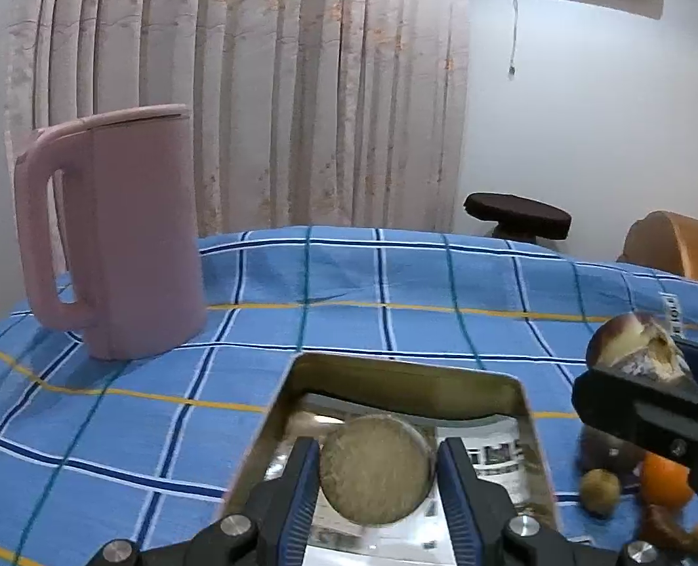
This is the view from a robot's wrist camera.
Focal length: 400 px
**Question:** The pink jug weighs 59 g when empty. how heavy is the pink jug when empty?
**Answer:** 59 g

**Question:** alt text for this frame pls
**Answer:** Gripper with a round object above a metal tin, next to a pink jug on a checked cloth.

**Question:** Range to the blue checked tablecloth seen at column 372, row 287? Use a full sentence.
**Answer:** The z-distance from the camera to the blue checked tablecloth seen at column 372, row 287 is 425 mm.

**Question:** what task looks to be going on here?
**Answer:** The gripper seems to be putting a round object into the metal tin or taking it out.

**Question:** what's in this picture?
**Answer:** A gripper holds a round brownish object over an open metal tin on a blue checked cloth, with a pink jug on the left and some fruit-like items on the right.

